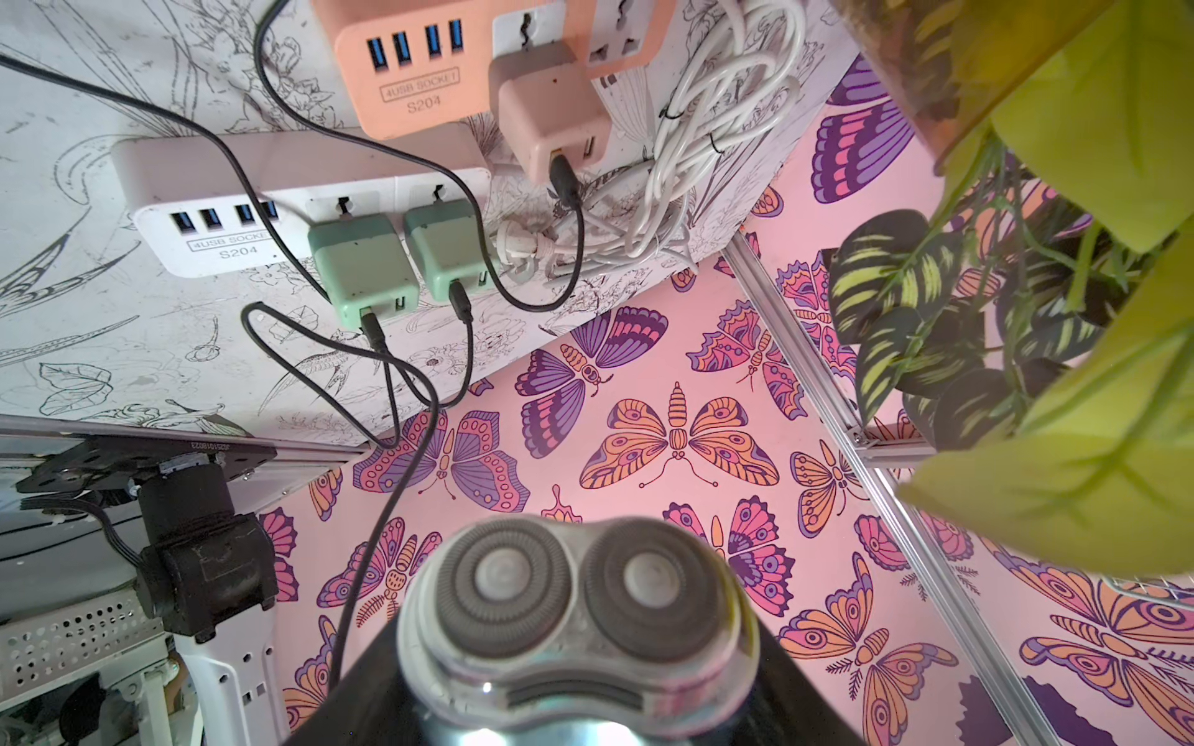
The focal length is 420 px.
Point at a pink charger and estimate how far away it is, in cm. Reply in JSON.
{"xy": [550, 109], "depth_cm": 17.8}
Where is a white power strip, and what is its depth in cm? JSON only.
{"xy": [291, 186], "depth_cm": 18.9}
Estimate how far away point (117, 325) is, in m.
0.24
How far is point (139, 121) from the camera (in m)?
0.17
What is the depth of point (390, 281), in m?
0.21
